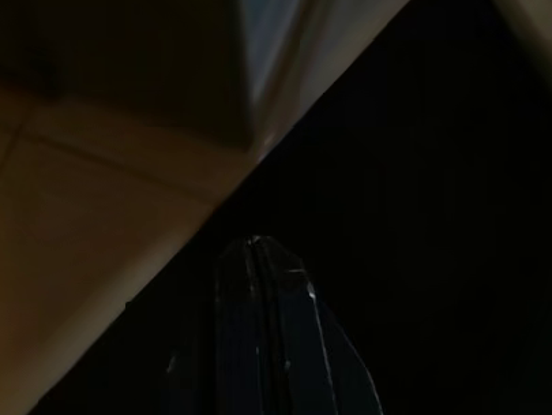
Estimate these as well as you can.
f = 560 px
Prompt: I want the one farther from the camera, the point at (7, 217) or the point at (293, 273).
A) the point at (293, 273)
B) the point at (7, 217)
Response: B) the point at (7, 217)

Prompt: What is the distance between the point at (29, 88) and the point at (293, 273), measured point to point?
A) 37.2cm
B) 78.5cm
Response: B) 78.5cm

Prompt: Distance from the point at (7, 217) to the point at (172, 376)?
A) 73.5cm
B) 7.6cm
C) 34.6cm
D) 16.2cm
Response: A) 73.5cm

Prompt: From where this photo was taken, how far away is the point at (295, 2)?
A) 66.4cm
B) 20.7cm
C) 37.1cm
Response: A) 66.4cm

Prompt: Which of the point at (29, 88) and the point at (258, 295) is the camera farther from?
A) the point at (29, 88)
B) the point at (258, 295)
Response: A) the point at (29, 88)

Prompt: What's the spatial distance between the point at (269, 270) and the point at (258, 295)?
Response: 0.7cm

Prompt: In this picture, how far from the camera is the point at (269, 270)?
A) 15.6cm
B) 8.7cm
Response: B) 8.7cm

Prompt: How far back from the lens is the point at (172, 376)?
A) 4.6cm
B) 7.8cm
Response: B) 7.8cm

